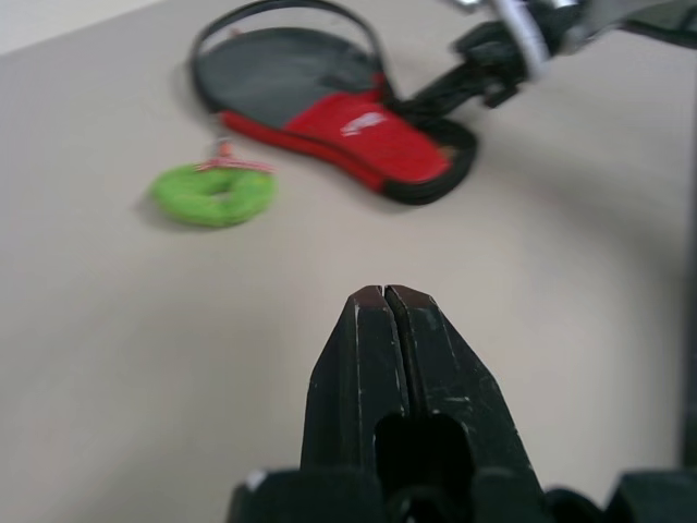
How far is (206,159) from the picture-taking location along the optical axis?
0.31 meters

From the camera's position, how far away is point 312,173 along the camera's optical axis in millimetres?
313

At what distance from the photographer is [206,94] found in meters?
0.34

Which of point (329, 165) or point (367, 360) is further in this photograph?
point (329, 165)

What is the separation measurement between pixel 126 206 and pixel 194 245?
5.5 centimetres

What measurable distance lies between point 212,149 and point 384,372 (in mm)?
289

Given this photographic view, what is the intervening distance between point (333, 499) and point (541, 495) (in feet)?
0.10

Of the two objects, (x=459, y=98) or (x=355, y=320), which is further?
(x=459, y=98)

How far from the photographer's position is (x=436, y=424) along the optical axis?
0.06 m

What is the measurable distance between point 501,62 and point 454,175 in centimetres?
8.4

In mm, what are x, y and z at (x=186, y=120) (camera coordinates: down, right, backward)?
(-113, -127, -335)

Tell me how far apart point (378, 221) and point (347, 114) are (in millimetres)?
92

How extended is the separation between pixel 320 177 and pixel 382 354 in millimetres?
257

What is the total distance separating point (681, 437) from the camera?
213 millimetres

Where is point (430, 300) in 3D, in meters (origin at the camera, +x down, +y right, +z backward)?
(0.007, 0.016, -0.082)

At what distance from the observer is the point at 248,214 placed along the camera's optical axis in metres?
0.27

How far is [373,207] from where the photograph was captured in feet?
0.98

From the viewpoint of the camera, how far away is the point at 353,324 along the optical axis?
74 mm

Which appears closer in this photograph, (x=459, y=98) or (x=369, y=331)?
(x=369, y=331)

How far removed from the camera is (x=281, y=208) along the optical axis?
0.936ft

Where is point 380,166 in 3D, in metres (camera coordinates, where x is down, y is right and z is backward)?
(-0.066, 0.022, -0.289)
